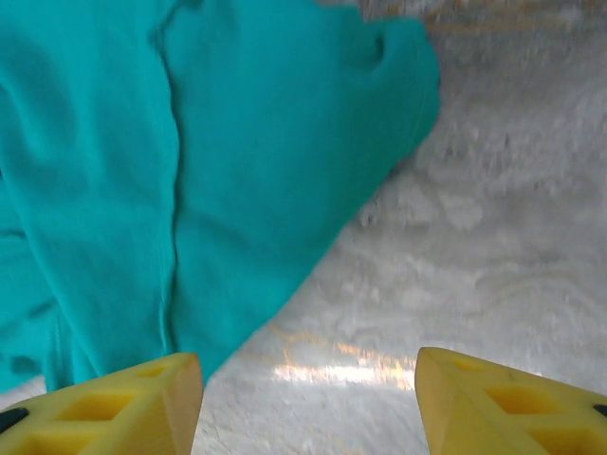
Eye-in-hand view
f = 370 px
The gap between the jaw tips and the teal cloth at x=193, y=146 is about 10.3 cm.
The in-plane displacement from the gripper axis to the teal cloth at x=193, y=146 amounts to 4.7 cm to the left and 3.7 cm up.
